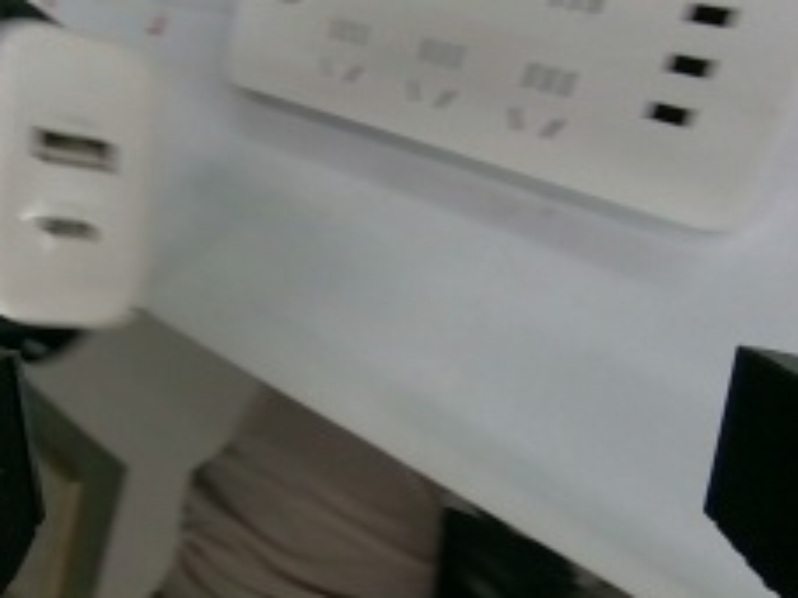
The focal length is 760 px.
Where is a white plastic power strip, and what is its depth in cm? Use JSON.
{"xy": [603, 78], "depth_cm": 23.8}
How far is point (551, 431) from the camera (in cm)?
29.5
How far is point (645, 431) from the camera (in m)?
0.273
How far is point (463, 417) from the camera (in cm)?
31.6
